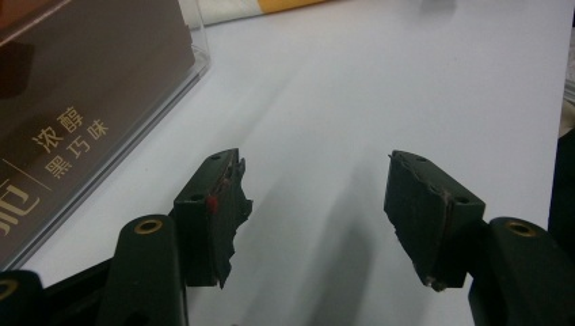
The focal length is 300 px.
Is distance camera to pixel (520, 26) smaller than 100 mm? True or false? False
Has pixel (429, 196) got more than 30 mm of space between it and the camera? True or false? True
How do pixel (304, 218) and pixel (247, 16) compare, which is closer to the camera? Pixel (304, 218)
